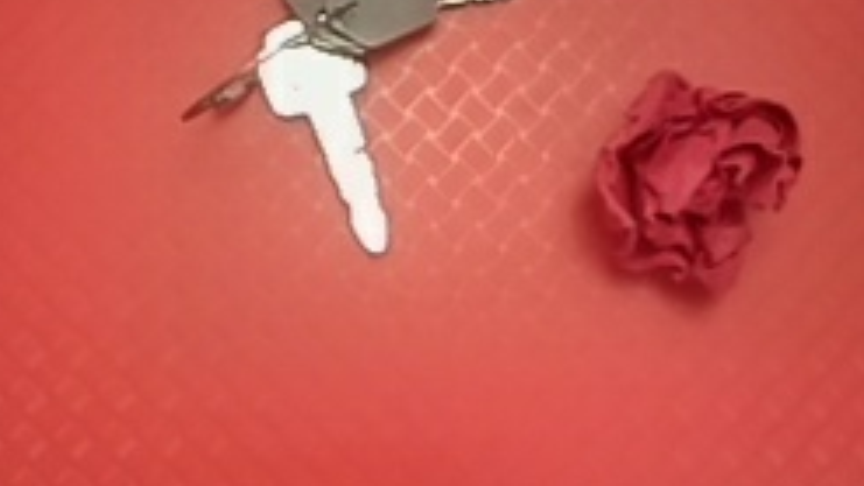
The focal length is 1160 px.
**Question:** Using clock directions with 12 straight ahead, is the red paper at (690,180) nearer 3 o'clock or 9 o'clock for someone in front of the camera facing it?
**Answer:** 9 o'clock

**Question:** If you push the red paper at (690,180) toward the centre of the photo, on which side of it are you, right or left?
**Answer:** right

